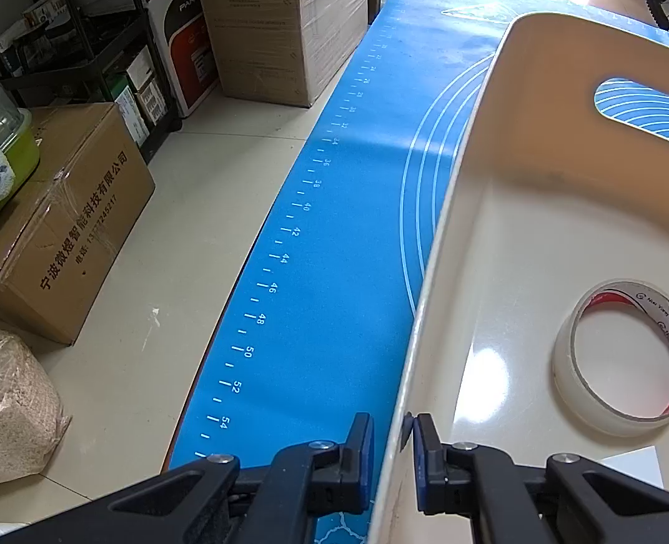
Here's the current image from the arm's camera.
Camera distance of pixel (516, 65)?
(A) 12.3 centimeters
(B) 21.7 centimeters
B
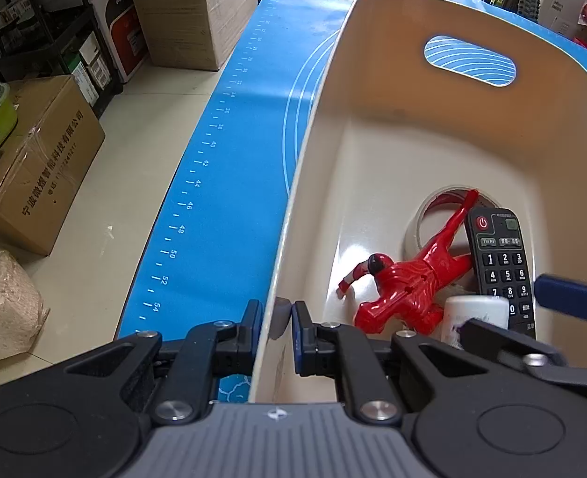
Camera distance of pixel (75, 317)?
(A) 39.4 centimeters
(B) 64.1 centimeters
B
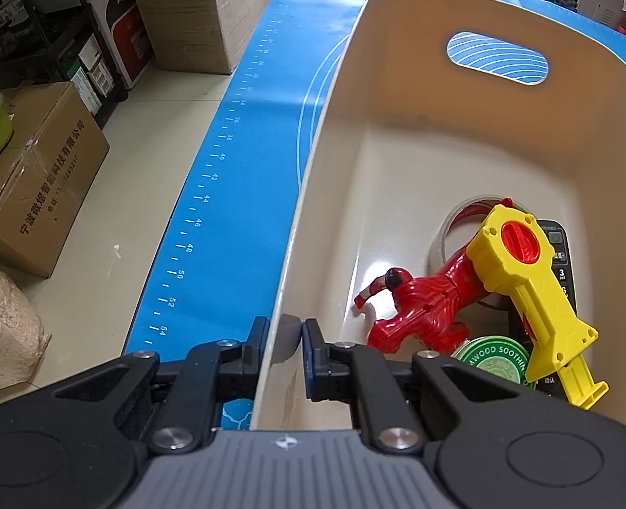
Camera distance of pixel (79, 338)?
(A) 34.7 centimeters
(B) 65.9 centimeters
B
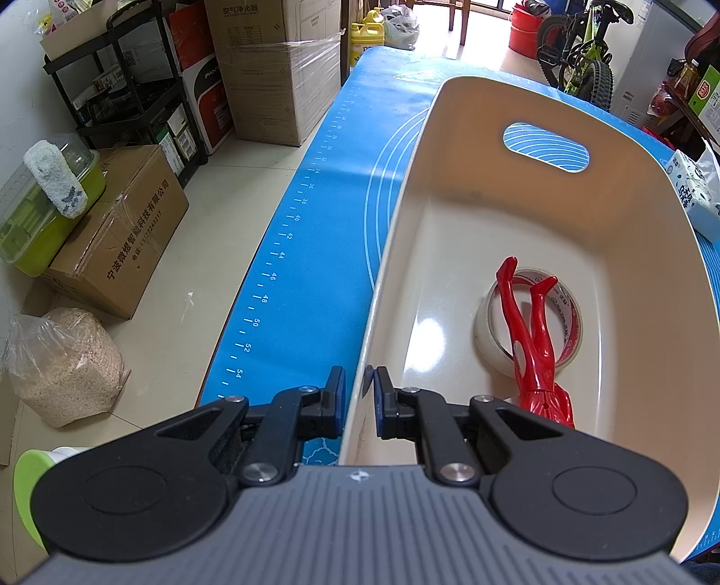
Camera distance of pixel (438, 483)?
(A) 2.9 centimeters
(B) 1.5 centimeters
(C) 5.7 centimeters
C
